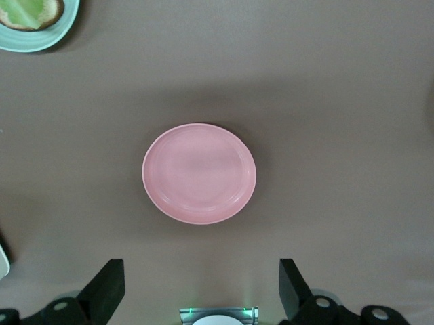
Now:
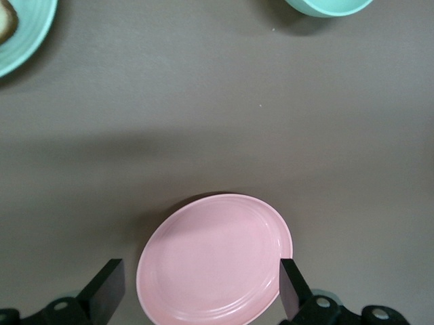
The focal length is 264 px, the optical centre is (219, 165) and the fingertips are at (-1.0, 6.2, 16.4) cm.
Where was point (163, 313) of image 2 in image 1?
[163, 200]
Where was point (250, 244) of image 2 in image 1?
[227, 167]
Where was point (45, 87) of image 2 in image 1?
[83, 46]
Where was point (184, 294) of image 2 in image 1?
[178, 192]
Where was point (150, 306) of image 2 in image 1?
[152, 192]
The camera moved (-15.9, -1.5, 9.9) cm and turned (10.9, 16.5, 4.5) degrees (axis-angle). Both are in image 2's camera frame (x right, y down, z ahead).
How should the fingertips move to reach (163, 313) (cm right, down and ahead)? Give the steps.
In image 1: (163, 200)
Lens distortion: small
Corrected for the turn = (163, 200) rotated by (-10.9, -16.5, -4.5) degrees = (76, 269)
Parallax in x = 76 − 163 = -87 px
Pixels from centre = 76 − 219 = -143 px
Depth = (focal length × move right − pixels from centre × move ahead) / parallax = (264 × (-15.9) − (-143) × 9.9) / (-87) = (-4197.6 − (-1415.7)) / (-87) = -2781.9 / (-87) = 32.0 cm
Right of the camera ≈ -6.8 cm
Down from the camera ≈ 18.2 cm
Offset = (right, down, depth) − fingertips = (-6.8, 18.2, 32.0) − (-1.0, 6.2, 16.4) = (-5.8, 12.0, 15.6) cm
Between the fingers? no
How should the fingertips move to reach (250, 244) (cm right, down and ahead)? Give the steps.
In image 1: (227, 167)
Lens distortion: small
Corrected for the turn = (227, 167) rotated by (-10.9, -16.5, -4.5) degrees = (151, 222)
Parallax in x = 151 − 250 = -99 px
Pixels from centre = 151 − 219 = -68 px
Depth = (focal length × move right − pixels from centre × move ahead) / parallax = (264 × (-15.9) − (-68) × 9.9) / (-99) = (-4197.6 − (-673.2)) / (-99) = -3524.4 / (-99) = 35.6 cm
Right of the camera = (x − centre x) × depth / focal length = (250 − 219) × 35.6 / 264 = 4.2 cm
Down from the camera = (y − centre y) × depth / focal length = (244 − 165) × 35.6 / 264 = 10.7 cm
Offset = (right, down, depth) − fingertips = (4.2, 10.7, 35.6) − (-1.0, 6.2, 16.4) = (5.2, 4.5, 19.2) cm
Between the fingers? no
